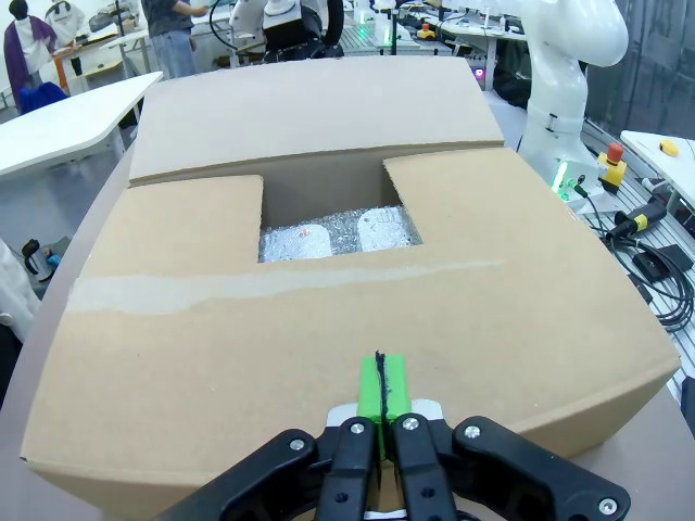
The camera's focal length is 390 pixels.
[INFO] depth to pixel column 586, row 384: 15.4 cm
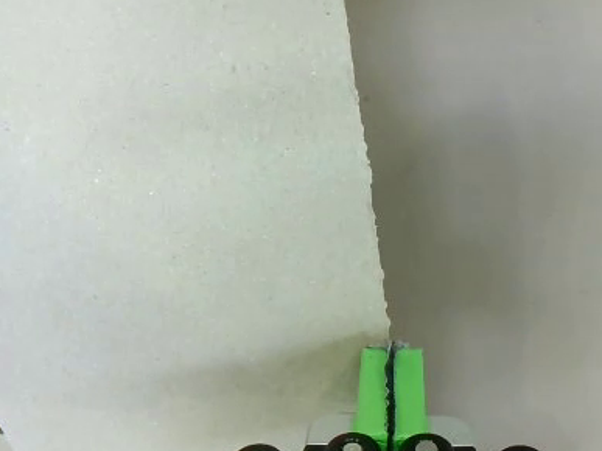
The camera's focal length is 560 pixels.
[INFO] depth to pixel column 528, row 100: 18.5 cm
